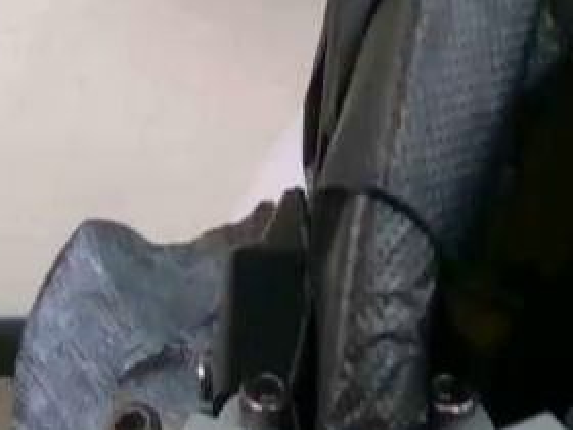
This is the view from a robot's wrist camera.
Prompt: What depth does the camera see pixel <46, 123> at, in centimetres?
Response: Close to 47.3cm.

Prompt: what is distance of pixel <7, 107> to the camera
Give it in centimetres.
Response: Looks like 45.6cm.

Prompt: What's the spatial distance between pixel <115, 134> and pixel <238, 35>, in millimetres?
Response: Estimated: 108mm.

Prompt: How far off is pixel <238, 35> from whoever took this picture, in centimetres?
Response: Its depth is about 48.7cm.

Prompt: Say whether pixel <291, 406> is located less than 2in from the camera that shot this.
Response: No.

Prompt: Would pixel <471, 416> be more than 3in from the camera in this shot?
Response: Yes.

